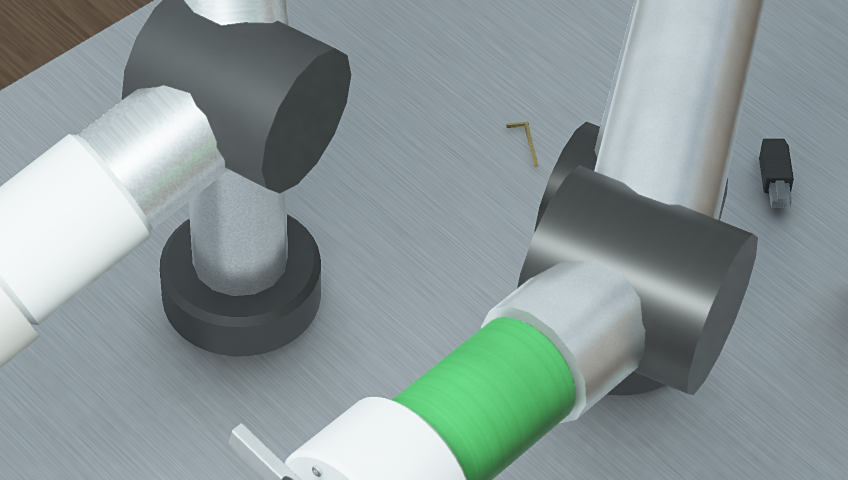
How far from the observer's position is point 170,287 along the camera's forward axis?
1397 mm

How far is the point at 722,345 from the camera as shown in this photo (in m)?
1.091

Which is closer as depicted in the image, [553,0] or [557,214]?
[557,214]

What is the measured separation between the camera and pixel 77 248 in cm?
106.6

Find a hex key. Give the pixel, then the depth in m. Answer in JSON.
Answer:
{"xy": [528, 138], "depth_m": 1.523}

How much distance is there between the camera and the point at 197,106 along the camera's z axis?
1.077m

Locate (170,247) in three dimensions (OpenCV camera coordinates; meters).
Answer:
(-0.146, 0.004, 1.415)

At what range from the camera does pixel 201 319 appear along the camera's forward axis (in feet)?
4.547

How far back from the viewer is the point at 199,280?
1.399m

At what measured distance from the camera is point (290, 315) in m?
1.393

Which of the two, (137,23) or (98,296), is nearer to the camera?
(98,296)

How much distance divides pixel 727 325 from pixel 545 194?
260 mm

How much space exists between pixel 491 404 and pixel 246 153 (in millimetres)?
171

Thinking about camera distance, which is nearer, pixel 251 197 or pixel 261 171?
pixel 261 171

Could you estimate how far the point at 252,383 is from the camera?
1.397m

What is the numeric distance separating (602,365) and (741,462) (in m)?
0.373

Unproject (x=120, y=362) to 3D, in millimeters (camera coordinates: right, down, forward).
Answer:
(-174, 70, 1404)

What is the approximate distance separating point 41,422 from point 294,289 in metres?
0.160
